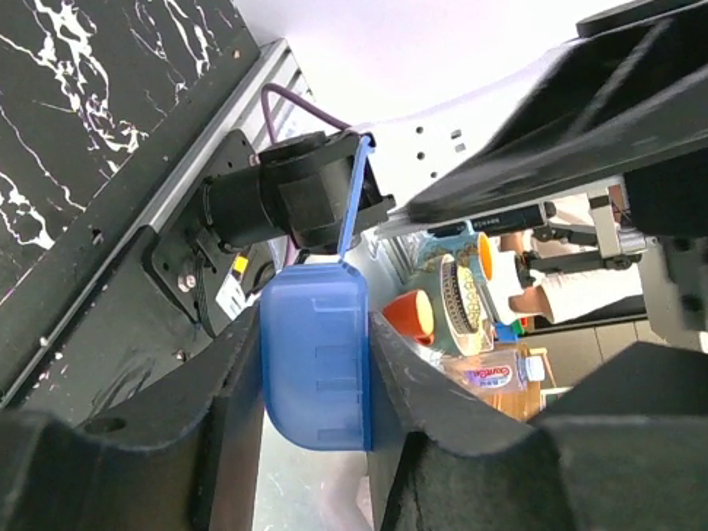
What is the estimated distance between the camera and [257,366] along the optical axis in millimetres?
116

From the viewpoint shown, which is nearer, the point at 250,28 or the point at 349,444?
the point at 349,444

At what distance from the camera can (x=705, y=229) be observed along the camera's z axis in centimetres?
15.7

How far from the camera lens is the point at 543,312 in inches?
58.93

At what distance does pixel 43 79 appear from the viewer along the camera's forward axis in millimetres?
346

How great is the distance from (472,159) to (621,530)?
115mm

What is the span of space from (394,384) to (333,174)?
0.309 meters

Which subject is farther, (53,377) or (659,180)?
(53,377)

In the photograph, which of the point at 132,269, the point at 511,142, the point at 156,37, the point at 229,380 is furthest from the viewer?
the point at 156,37

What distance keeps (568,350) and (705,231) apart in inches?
188.40

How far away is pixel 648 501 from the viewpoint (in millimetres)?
33

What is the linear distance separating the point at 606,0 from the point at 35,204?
0.607m

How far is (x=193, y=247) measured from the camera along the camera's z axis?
0.438m

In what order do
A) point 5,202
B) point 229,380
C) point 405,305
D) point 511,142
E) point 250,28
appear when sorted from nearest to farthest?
1. point 229,380
2. point 511,142
3. point 5,202
4. point 250,28
5. point 405,305

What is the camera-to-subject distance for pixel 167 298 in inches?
16.09

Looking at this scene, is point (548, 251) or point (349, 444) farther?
point (548, 251)

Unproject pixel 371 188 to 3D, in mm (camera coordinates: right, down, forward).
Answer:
(12, -54, 403)

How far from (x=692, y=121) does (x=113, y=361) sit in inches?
13.33

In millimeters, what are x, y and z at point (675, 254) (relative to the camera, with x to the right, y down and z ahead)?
(95, -3, 174)

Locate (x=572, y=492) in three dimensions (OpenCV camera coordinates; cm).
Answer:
(1.2, 1.3, 3.3)

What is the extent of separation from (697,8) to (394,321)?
65.6cm

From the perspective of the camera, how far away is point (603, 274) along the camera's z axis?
1.394 m

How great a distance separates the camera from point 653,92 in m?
0.137
